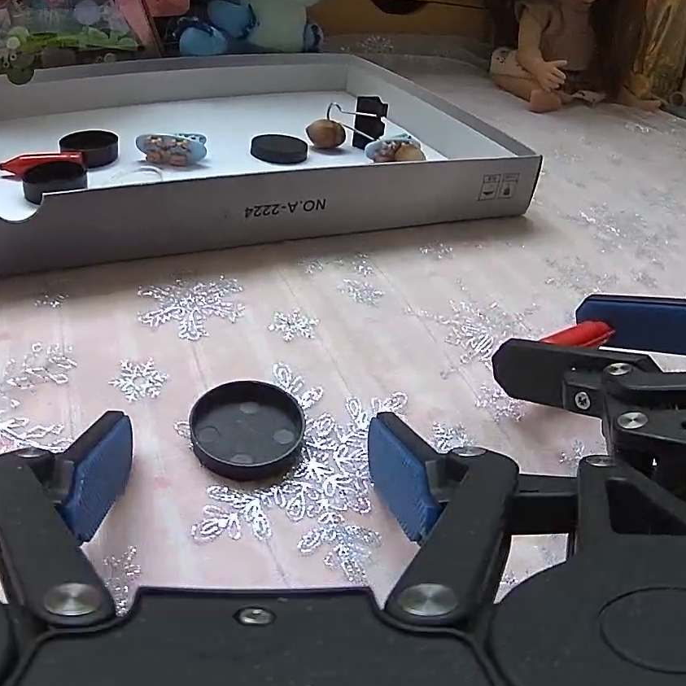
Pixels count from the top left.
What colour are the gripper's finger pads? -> The finger pads are blue.
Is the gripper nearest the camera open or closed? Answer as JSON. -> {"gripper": "open"}
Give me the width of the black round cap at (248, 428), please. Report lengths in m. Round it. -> Approximately 0.03 metres
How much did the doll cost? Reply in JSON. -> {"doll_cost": null, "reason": "can't tell from the photo"}
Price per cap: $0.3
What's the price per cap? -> $0.3 per cap
